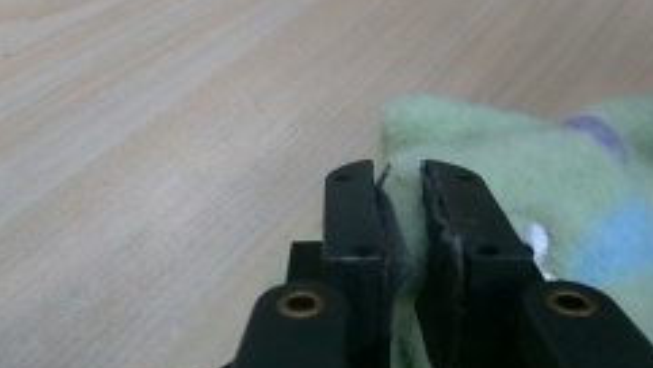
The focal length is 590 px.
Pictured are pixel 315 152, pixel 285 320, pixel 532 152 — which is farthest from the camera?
pixel 315 152

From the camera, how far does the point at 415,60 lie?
220 mm

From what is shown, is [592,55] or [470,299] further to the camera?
[592,55]

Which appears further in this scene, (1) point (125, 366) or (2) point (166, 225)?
(2) point (166, 225)

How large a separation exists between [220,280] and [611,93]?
6.96 inches

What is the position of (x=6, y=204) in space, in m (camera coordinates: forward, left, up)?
(0.159, 0.085, -0.005)

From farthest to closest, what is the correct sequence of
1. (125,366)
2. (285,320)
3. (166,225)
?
1. (166,225)
2. (125,366)
3. (285,320)

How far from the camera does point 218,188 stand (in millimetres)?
175

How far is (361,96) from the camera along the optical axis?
0.205 metres

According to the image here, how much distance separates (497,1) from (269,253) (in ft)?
0.511

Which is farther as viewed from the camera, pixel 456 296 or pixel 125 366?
pixel 125 366

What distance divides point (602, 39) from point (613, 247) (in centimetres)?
18.8

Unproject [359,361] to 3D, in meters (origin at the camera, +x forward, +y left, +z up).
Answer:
(0.078, -0.004, -0.024)

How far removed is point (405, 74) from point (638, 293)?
0.135 m

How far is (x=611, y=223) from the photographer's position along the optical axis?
0.325 feet

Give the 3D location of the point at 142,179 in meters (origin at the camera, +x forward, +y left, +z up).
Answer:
(0.171, 0.053, 0.001)

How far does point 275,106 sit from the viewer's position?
195 millimetres

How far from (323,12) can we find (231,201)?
8.9 centimetres

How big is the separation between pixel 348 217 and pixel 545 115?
0.525ft

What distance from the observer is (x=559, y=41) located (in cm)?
24.5

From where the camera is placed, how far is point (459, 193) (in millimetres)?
89

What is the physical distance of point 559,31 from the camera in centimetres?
24.8

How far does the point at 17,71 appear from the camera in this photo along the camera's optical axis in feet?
0.587
